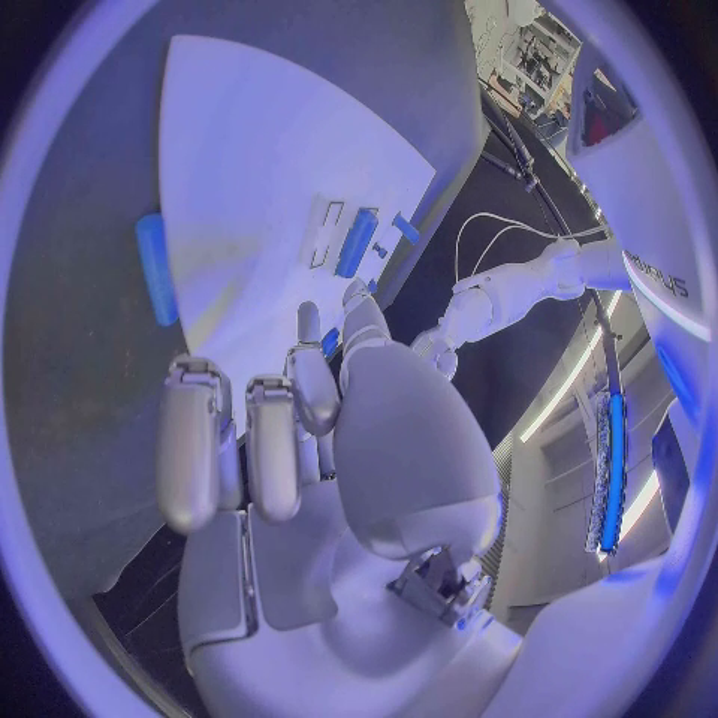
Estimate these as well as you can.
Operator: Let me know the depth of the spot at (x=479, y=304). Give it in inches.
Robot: 13.9 in.
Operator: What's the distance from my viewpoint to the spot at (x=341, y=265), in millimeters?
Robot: 197 mm.
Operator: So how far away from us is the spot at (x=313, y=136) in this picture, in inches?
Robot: 3.8 in.
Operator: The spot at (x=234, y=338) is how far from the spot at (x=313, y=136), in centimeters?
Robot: 14.3 cm.
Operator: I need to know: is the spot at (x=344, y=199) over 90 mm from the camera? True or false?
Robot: True.
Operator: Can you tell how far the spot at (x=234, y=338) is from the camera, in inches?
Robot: 6.4 in.
